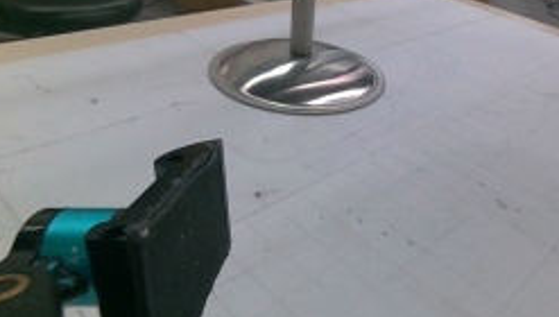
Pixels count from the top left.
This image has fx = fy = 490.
The spot at (259, 284) appears at a camera distance of 23.2 cm.
The spot at (365, 150) has a depth from the camera of 32.9 cm.
The camera sees the spot at (523, 141) at a depth of 34.9 cm.
From the lens, the spot at (277, 16) is about 54.4 cm away.
A string stretched from the spot at (259, 284) to the spot at (365, 150) would measure 13.4 cm.
The distance between the lens and the spot at (383, 66) is 44.8 cm.
Seen from the camera, the spot at (494, 313) lies at a depth of 21.8 cm.
